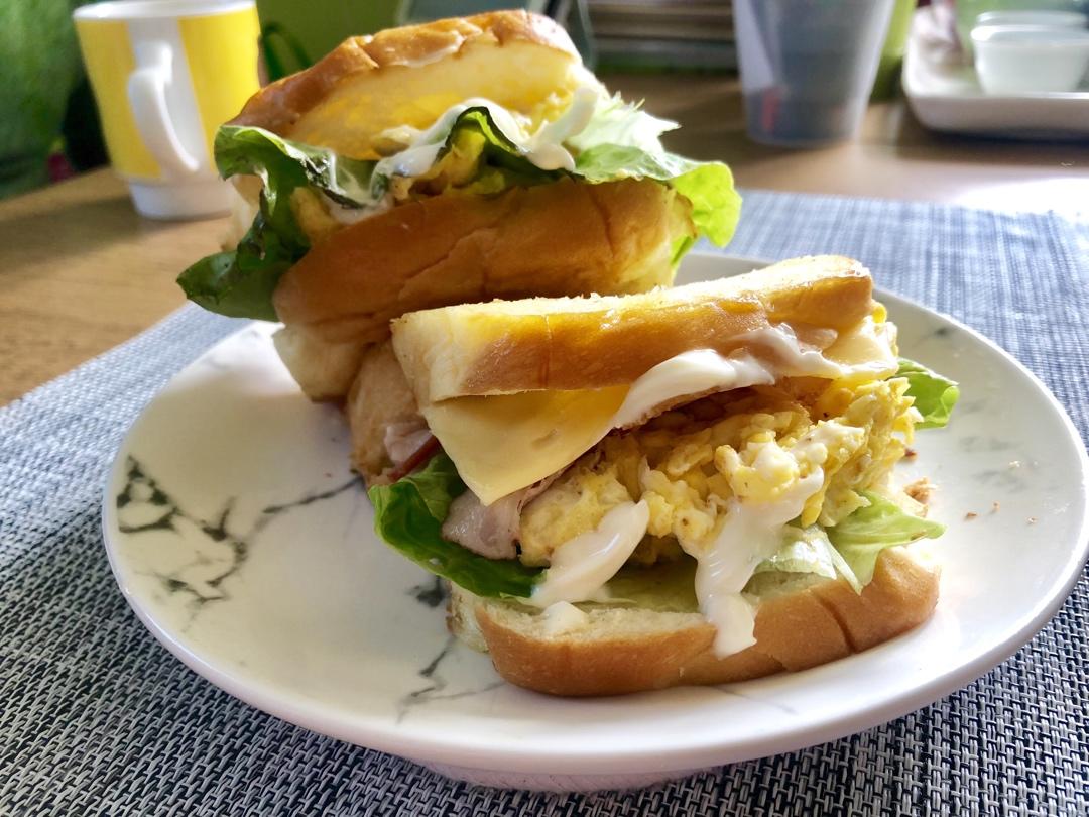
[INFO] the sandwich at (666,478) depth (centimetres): 27.1
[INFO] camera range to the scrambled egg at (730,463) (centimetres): 26.5
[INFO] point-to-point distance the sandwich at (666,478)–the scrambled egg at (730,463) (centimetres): 1.4
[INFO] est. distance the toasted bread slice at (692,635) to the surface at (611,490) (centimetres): 3.5
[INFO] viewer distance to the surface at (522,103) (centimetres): 37.3
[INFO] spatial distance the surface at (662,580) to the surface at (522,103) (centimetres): 15.8
